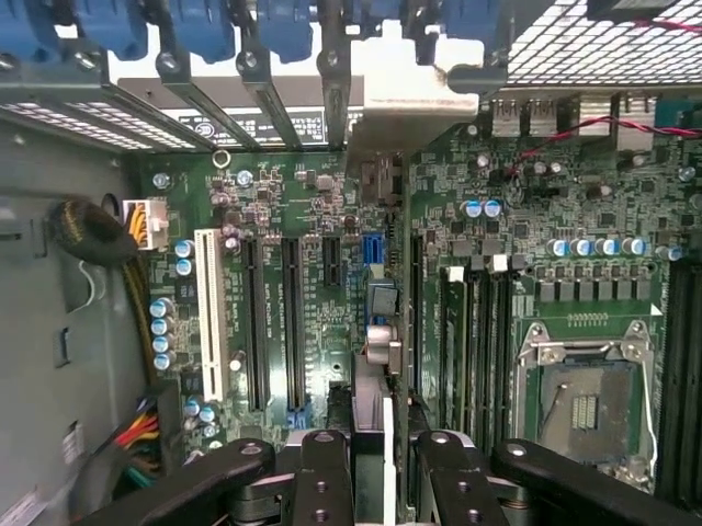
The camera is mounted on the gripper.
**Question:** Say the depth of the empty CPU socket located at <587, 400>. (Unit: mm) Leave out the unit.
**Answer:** 235

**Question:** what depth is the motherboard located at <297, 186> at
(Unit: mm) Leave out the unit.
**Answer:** 219

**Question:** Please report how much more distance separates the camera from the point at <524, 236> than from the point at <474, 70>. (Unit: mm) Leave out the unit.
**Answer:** 115

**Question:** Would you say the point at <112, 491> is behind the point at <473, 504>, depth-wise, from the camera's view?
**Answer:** yes

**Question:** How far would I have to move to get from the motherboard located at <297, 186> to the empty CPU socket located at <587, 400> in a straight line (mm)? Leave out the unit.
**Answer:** 194

